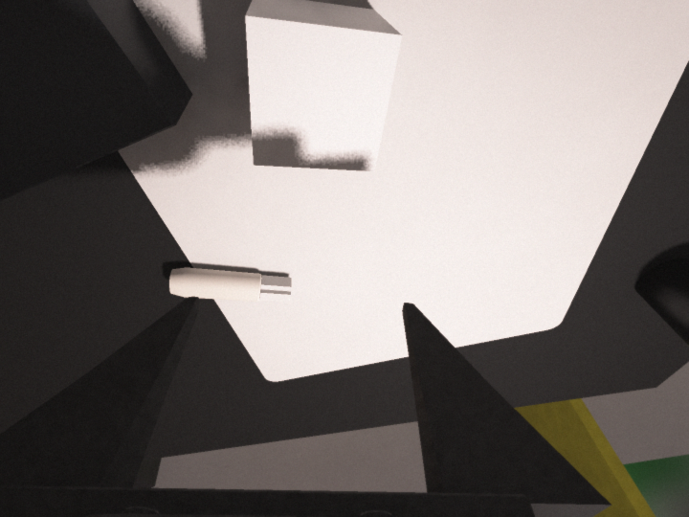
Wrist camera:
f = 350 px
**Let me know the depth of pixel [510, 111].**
13.5 cm.

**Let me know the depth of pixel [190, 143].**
12.8 cm.

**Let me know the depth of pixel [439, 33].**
11.4 cm.

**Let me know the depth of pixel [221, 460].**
238.7 cm.

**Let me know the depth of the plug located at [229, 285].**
16.6 cm.

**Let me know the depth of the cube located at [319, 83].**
8.6 cm.

